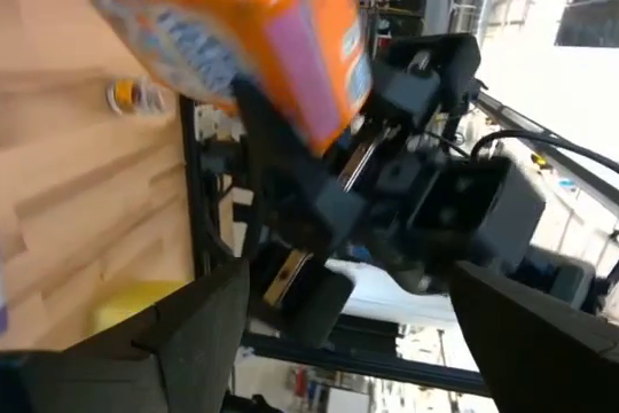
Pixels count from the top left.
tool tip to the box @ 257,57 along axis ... 33 mm
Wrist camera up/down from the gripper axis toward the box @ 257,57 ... up
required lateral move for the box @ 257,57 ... left
